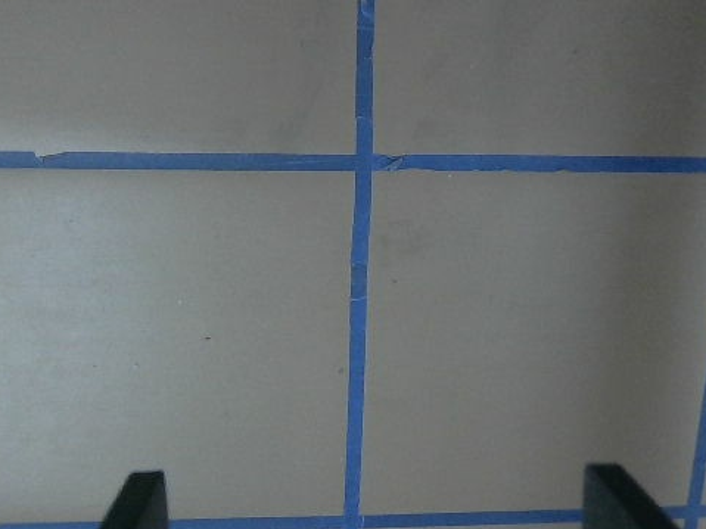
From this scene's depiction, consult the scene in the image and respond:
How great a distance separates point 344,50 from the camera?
0.39 metres

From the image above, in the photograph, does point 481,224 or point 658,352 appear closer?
point 481,224

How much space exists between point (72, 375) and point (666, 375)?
1.248ft

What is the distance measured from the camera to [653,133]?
42.2 cm

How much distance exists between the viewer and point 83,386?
1.379ft

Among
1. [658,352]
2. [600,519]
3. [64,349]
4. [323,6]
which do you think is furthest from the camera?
[658,352]

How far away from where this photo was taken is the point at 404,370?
17.39 inches

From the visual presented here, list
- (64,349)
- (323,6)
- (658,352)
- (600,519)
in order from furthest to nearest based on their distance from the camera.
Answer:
(658,352), (64,349), (323,6), (600,519)

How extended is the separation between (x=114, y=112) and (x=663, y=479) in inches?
16.91

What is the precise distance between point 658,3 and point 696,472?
1.016ft

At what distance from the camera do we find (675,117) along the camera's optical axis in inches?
16.60

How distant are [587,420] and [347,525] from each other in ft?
0.57

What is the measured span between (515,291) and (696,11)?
0.20 m

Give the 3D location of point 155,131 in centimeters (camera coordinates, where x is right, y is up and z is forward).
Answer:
(-11.4, 7.7, 38.9)

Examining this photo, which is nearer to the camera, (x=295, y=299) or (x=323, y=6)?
(x=323, y=6)

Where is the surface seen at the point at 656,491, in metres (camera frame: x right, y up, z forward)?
(0.206, -0.154, 0.483)

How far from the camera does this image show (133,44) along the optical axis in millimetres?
376

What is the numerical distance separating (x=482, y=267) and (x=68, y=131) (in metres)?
0.26

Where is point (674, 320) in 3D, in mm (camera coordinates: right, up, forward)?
(207, -36, 454)

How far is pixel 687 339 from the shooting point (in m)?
0.46

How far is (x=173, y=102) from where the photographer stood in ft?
1.27

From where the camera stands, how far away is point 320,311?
1.398 feet

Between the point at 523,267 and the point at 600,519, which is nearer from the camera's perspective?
the point at 600,519
